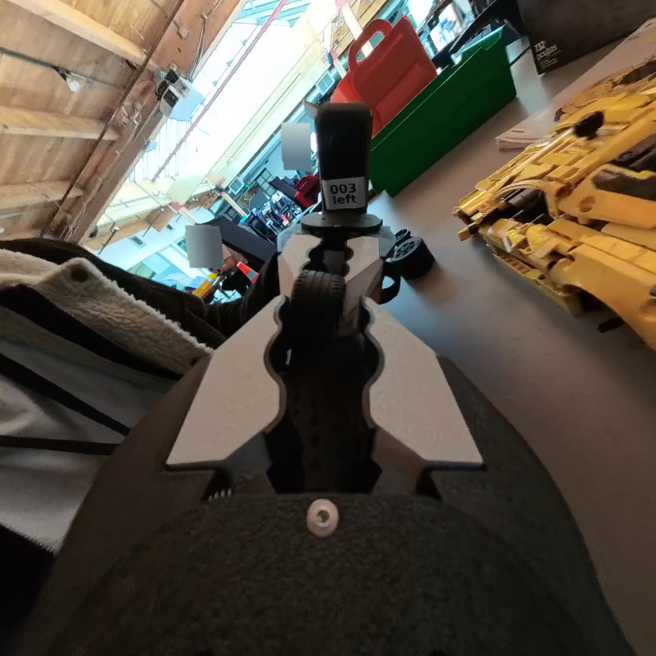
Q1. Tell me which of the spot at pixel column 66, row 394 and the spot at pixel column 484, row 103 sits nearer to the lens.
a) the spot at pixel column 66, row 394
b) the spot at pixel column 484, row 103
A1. a) the spot at pixel column 66, row 394

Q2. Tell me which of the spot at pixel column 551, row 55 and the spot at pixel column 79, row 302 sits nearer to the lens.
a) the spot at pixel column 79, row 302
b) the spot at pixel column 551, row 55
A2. a) the spot at pixel column 79, row 302

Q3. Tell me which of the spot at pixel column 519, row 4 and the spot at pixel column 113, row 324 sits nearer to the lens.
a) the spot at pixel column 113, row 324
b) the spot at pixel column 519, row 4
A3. a) the spot at pixel column 113, row 324

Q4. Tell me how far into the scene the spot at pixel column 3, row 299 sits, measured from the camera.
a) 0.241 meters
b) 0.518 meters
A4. a) 0.241 meters

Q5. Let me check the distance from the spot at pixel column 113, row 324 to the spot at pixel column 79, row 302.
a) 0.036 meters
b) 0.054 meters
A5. a) 0.036 meters

